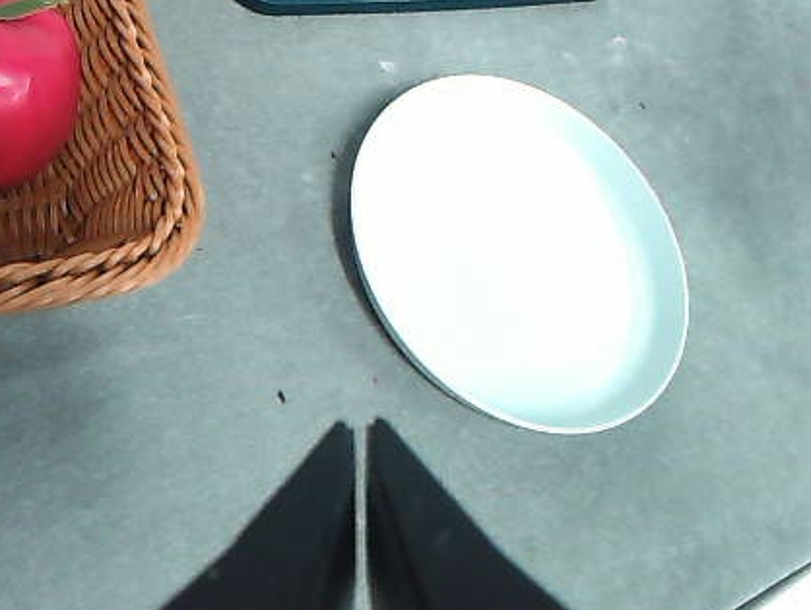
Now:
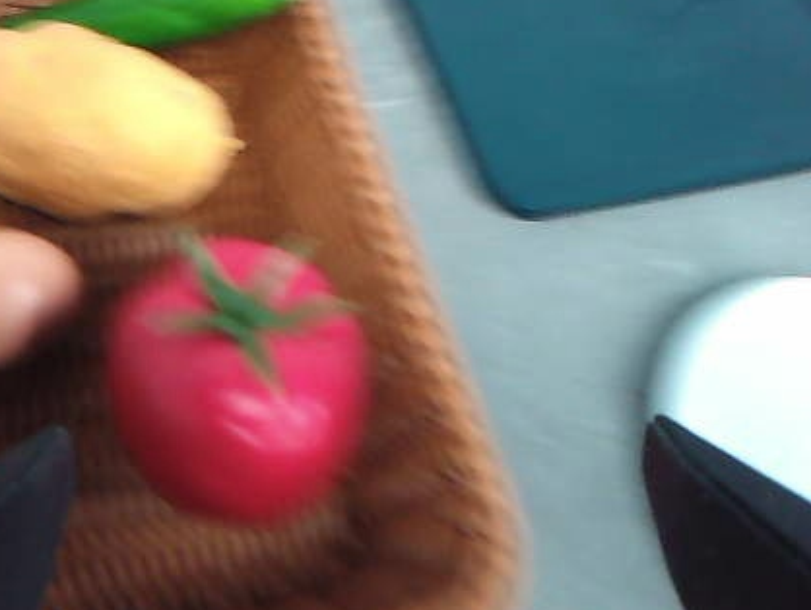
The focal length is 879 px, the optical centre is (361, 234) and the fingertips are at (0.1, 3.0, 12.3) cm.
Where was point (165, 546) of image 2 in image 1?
out of view
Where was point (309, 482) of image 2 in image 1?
[20, 146]
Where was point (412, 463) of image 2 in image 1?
[116, 158]
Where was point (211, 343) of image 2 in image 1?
out of view
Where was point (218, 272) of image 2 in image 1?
out of view
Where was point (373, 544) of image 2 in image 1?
[82, 233]
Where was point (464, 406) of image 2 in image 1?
[161, 105]
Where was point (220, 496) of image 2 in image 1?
out of view
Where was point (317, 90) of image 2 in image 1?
out of view
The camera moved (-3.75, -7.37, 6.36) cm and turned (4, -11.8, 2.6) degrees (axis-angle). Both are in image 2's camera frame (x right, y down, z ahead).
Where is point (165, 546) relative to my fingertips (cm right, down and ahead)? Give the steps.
In image 1: out of view, so can't triangulate
Depth ≈ 28.0 cm
Right of the camera = (x − centre x) × depth ÷ focal length = (165 − 361) × 28.0 ÷ 879 = -6.2 cm
Down from the camera = (y − centre y) × depth ÷ focal length = (546 − 234) × 28.0 ÷ 879 = 9.9 cm
Offset = (right, down, depth) − fingertips = (-6.2, 9.9, 28.0) − (0.1, 3.0, 12.3) = (-6.3, 6.9, 15.7) cm
Between the fingers? no
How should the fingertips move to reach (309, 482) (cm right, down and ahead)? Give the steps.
In image 1: (20, 146)
Lens distortion: small
With the camera's turn undone = (20, 146) rotated by (-4, 11.8, -2.6) degrees = (214, 222)
Parallax in y = 222 − 482 = -260 px
Pixels from centre = 222 − 234 = -12 px
Depth = (focal length × move down − pixels from centre × move ahead) ÷ parallax = (879 × (-7.37) − (-12) × 6.36) ÷ (-260) = (-6478.23 − (-76.32)) ÷ (-260) = -6401.91 ÷ (-260) = 24.6 cm
Right of the camera = (x − centre x) × depth ÷ focal length = (309 − 361) × 24.6 ÷ 879 = -1.5 cm
Down from the camera = (y − centre y) × depth ÷ focal length = (482 − 234) × 24.6 ÷ 879 = 6.9 cm
Offset = (right, down, depth) − fingertips = (-1.5, 6.9, 24.6) − (0.1, 3.0, 12.3) = (-1.6, 3.9, 12.3) cm
Between the fingers? no
